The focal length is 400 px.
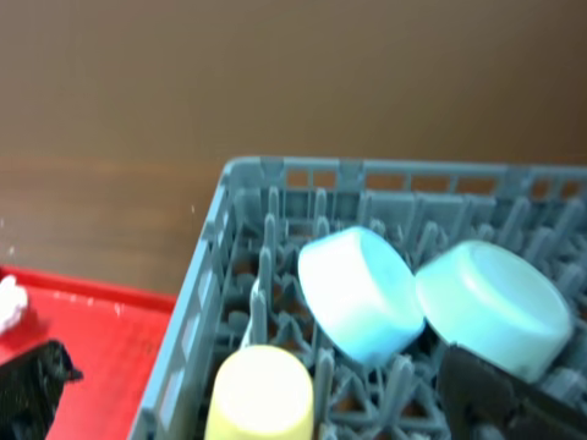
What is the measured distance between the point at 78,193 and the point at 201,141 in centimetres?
21.3

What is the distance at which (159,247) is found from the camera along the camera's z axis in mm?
497

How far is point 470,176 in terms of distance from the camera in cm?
48.3

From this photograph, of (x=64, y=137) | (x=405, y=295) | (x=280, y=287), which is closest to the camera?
(x=405, y=295)

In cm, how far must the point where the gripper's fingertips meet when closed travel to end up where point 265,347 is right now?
16.4

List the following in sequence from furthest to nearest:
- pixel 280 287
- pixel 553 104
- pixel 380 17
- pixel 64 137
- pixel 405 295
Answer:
pixel 64 137
pixel 553 104
pixel 380 17
pixel 280 287
pixel 405 295

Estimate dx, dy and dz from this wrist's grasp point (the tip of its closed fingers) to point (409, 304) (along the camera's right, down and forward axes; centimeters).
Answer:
(10.0, 3.2, 22.8)

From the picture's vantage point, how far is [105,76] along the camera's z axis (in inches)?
23.37

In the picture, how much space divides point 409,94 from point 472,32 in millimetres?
105

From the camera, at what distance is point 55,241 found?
0.498 meters

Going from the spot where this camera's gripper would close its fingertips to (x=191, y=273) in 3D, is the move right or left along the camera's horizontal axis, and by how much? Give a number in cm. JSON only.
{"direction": "left", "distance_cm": 7.4}

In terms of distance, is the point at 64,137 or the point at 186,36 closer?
the point at 186,36

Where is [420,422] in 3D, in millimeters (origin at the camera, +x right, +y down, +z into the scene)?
(96, 155, 315)

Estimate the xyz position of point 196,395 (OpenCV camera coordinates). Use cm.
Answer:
(-7.9, 14.2, 31.3)

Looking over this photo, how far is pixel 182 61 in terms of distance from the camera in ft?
1.888

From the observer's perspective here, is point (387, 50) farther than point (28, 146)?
No

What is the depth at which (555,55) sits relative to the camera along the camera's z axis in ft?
1.793

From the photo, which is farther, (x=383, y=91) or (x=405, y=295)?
(x=383, y=91)

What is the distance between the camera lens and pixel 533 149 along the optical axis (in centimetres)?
62.3

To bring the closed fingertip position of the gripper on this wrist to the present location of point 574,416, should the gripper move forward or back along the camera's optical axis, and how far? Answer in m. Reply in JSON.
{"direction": "back", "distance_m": 0.027}

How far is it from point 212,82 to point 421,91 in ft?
0.999

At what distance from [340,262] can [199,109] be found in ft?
1.343

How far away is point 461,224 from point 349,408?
0.265 metres

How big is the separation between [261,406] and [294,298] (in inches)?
7.90

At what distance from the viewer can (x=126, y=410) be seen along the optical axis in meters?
0.323

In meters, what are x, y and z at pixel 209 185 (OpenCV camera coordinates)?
(-0.134, -0.055, 0.623)

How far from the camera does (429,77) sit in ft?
1.874
